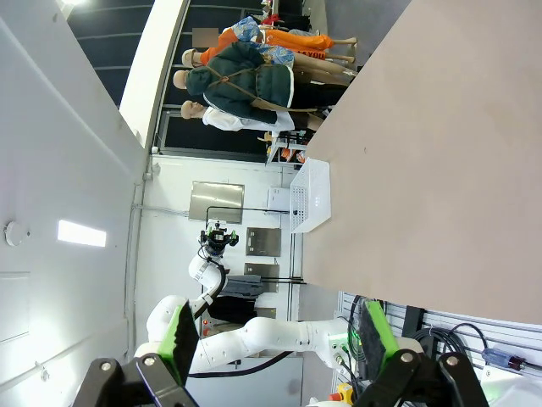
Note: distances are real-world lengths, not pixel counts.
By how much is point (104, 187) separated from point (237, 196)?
191.4 cm

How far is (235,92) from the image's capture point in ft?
6.74

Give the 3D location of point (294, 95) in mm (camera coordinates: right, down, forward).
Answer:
(160, -870, 2136)

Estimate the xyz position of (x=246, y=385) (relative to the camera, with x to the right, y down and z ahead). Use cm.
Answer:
(-34.9, 225.8, 364.1)

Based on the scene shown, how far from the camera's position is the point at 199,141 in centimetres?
443.4

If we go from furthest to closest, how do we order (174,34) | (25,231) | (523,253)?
(174,34) → (25,231) → (523,253)

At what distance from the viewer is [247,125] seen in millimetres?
2464

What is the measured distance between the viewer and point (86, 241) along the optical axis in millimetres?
2444

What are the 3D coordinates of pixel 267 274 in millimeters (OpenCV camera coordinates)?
(-70, 802, 4087)

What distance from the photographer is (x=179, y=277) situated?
12.887ft

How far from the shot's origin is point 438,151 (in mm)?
448

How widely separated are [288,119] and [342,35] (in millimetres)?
1650

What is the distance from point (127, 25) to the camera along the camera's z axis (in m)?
3.80

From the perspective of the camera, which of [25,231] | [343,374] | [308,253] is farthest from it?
[25,231]

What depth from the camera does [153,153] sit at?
4.14 m

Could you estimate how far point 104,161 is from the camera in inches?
107.50

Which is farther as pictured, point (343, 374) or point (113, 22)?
point (113, 22)

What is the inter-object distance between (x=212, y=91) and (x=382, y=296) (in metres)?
1.88

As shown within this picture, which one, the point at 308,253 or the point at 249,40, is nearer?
the point at 308,253

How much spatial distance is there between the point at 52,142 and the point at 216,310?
2867 mm

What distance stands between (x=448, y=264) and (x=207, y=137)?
441.6cm

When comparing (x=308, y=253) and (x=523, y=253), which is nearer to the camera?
(x=523, y=253)

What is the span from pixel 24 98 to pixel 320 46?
2658 mm
